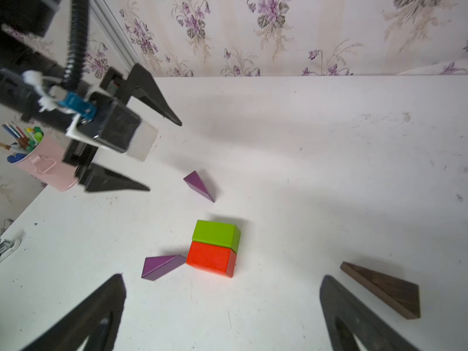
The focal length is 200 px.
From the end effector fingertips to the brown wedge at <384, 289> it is 7.3 inches.
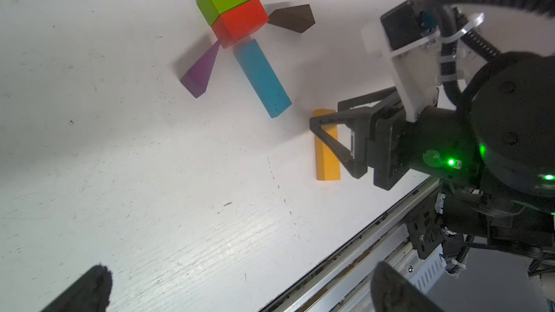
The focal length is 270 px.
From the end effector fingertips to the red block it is 10.4 inches.
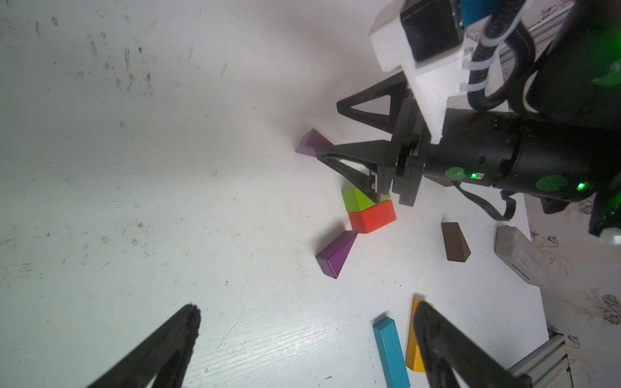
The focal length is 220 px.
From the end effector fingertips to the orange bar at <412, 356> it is 12.7 inches.
